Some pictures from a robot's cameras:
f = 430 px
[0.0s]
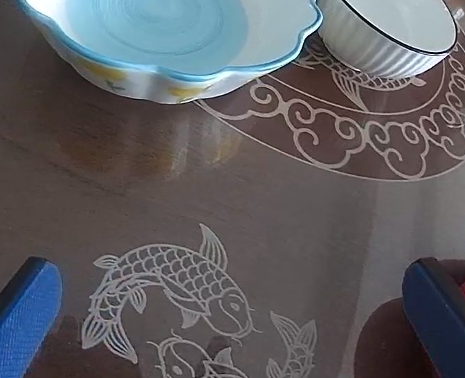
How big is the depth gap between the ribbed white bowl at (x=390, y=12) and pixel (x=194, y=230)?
The ribbed white bowl at (x=390, y=12) is farther by 8.0 centimetres.
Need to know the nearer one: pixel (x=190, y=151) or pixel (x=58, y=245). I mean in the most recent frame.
I'd say pixel (x=58, y=245).
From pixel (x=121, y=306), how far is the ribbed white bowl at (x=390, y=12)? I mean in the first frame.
Close to 27.0 centimetres.
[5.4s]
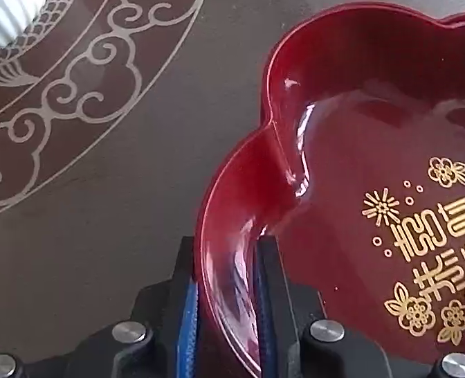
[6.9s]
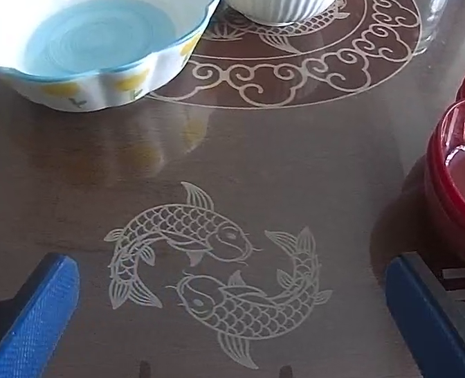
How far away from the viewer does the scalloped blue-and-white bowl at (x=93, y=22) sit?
Close to 30.3 centimetres.
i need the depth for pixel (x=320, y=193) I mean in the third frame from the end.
Looks like 23.6 centimetres.
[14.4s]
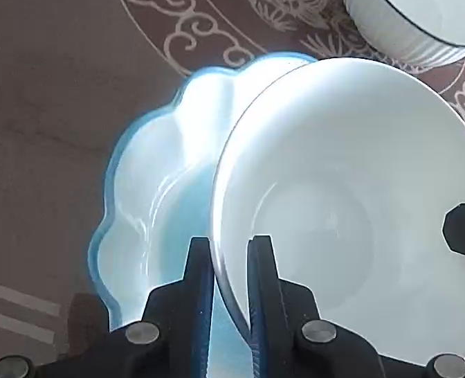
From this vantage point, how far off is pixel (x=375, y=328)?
Roughly 15.0 centimetres from the viewpoint.
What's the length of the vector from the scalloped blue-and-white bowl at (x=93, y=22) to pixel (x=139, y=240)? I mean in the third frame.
Somewhere around 18.8 centimetres.
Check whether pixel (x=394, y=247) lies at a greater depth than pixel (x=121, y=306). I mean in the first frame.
yep
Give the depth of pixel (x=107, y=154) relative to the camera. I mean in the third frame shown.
That's 24.8 centimetres.
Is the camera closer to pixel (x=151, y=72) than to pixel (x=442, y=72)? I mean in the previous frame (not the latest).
yep
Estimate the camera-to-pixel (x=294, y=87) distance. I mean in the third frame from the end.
Somewhere near 15.7 centimetres.
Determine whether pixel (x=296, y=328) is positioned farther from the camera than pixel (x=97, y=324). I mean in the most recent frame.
nope
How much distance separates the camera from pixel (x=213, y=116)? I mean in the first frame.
Maybe 23.5 centimetres.
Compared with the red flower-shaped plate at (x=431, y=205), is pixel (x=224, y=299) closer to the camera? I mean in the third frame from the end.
yep
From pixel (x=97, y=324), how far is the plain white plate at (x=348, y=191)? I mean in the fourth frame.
It's about 12.5 centimetres.
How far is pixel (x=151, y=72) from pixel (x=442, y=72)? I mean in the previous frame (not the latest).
Somewhere around 23.4 centimetres.
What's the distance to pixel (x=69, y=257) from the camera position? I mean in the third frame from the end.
I'd say 17.7 centimetres.
